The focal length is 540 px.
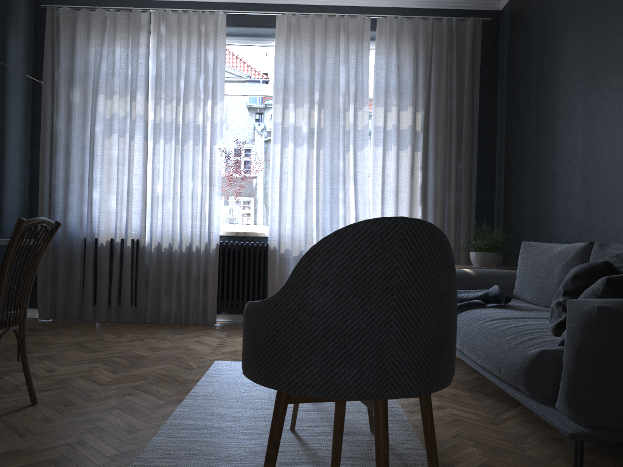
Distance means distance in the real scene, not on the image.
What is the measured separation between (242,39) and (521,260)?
3.36 meters

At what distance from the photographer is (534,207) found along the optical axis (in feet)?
13.5

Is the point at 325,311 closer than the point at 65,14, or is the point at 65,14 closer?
the point at 325,311

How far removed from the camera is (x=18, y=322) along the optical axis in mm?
2248

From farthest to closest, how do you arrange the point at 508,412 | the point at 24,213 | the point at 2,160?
the point at 24,213 → the point at 2,160 → the point at 508,412

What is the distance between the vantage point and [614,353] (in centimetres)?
152

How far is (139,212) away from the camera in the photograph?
4.80 m

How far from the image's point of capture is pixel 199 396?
256 cm

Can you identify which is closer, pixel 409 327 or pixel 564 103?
pixel 409 327

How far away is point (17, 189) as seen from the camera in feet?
15.7

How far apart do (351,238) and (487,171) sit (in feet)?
13.2

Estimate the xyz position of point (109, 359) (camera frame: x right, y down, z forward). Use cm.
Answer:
(-124, 72, 329)

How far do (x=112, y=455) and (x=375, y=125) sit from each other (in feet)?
12.0

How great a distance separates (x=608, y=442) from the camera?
2.09 metres

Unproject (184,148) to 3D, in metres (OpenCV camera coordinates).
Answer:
(-1.12, -0.83, 4.73)

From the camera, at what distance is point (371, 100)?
518 cm

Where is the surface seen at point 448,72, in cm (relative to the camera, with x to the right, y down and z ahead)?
(122, -151, 479)

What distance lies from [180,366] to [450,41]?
11.8 ft

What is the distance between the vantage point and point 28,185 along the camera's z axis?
195 inches

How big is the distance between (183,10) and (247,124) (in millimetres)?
1137

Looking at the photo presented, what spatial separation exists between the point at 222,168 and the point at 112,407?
10.3 ft

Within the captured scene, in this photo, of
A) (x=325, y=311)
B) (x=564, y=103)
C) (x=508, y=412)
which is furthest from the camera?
(x=564, y=103)

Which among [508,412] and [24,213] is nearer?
[508,412]
